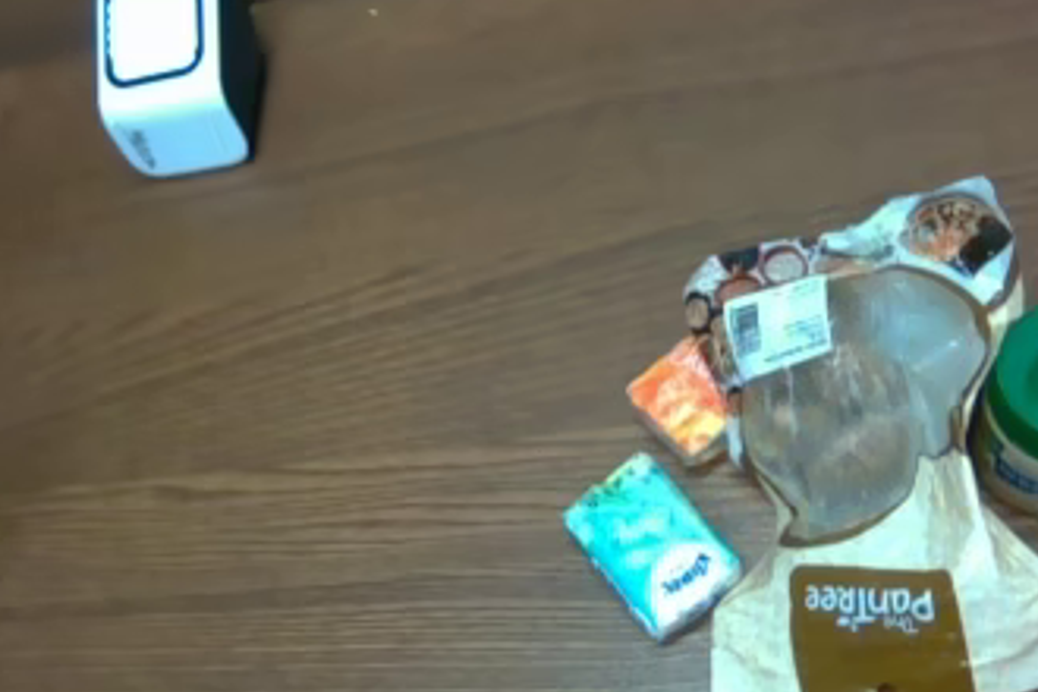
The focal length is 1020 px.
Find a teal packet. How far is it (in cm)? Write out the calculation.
Location: (649, 542)
Edge pixels: (604, 482), (704, 611)
Size in pixels = √((704 - 604)² + (611 - 482)²) = 163 px
Real size ≈ 7.6 cm
Depth = focal length · real size / size in pixels = 1020 · 7.6 / 163 = 47.6 cm
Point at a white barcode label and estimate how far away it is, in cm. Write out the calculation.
Location: (775, 322)
Edge pixels: (732, 343), (824, 312)
Size in pixels = √((824 - 732)² + (343 - 312)²) = 97 px
Real size ≈ 4.2 cm
Depth = focal length · real size / size in pixels = 1020 · 4.2 / 97 = 44.2 cm
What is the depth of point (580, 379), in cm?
54.4
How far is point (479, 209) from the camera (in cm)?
60.7
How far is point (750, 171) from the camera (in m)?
0.562
